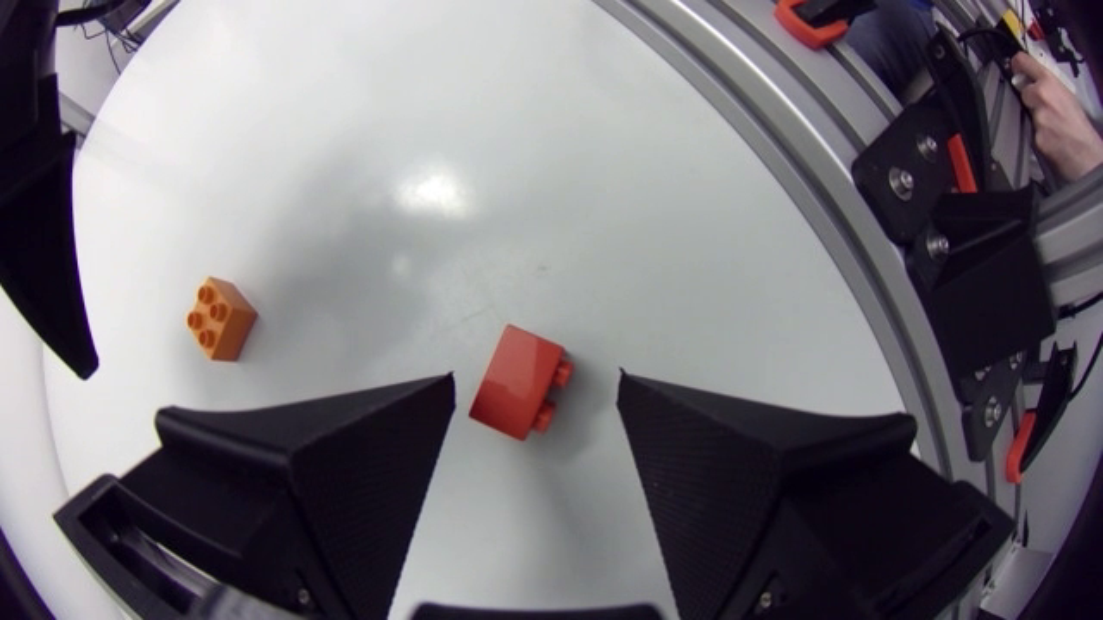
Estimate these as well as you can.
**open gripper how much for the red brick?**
~2.1 centimeters

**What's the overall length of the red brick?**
~3.2 centimeters

